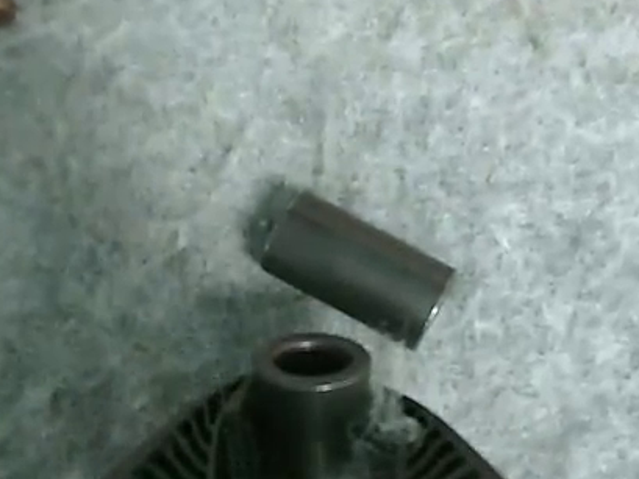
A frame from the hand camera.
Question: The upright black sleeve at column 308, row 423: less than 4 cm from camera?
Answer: No.

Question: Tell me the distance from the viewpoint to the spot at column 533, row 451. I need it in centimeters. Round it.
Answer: 13 cm.

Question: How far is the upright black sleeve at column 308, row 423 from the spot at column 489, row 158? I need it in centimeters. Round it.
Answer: 7 cm.

